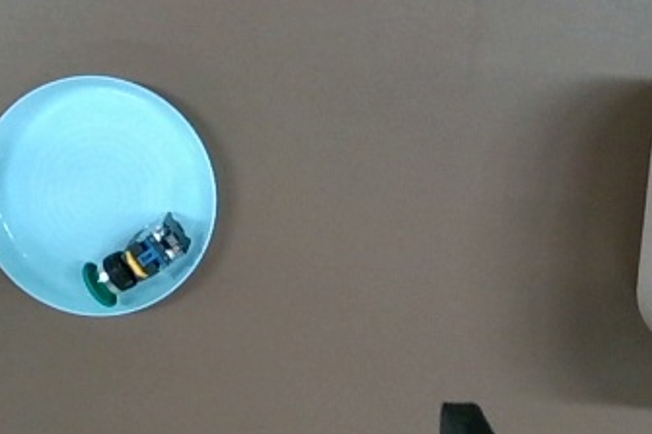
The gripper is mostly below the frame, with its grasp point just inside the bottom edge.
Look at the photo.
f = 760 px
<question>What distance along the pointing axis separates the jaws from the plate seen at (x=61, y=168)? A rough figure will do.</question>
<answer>It's 0.42 m.</answer>
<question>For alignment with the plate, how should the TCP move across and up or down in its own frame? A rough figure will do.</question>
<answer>Slide 0.15 m to the left and 0.00 m up.</answer>
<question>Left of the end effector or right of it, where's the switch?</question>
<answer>From what I can see, left.</answer>
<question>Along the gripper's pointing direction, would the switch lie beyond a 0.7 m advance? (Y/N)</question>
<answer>N</answer>
